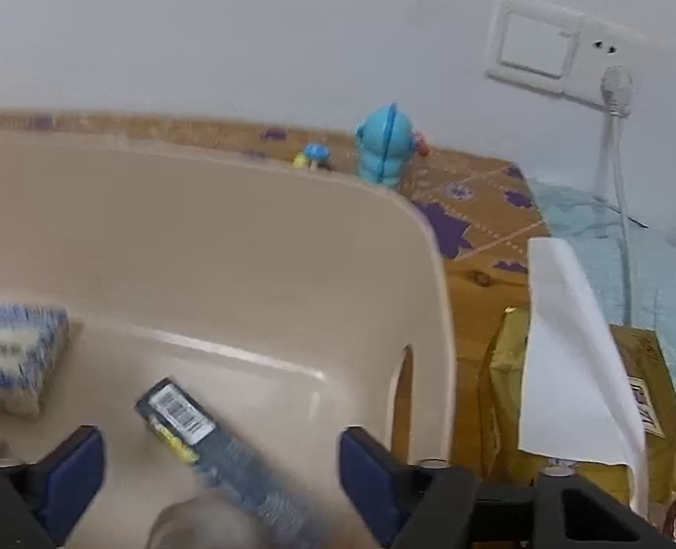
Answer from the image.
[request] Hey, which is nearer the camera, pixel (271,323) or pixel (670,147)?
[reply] Pixel (271,323) and pixel (670,147) differ in depth, and the closer of them is pixel (271,323).
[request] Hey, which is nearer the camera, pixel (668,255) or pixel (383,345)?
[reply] Pixel (668,255) and pixel (383,345) differ in depth, and the closer of them is pixel (383,345).
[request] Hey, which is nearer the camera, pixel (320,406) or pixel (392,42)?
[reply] Pixel (320,406) and pixel (392,42) differ in depth, and the closer of them is pixel (320,406).
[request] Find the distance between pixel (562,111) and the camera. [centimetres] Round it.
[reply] Along the camera's viewing axis, pixel (562,111) is 55 cm out.
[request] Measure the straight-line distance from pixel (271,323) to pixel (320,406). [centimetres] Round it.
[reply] Going straight from pixel (271,323) to pixel (320,406) covers 5 cm.
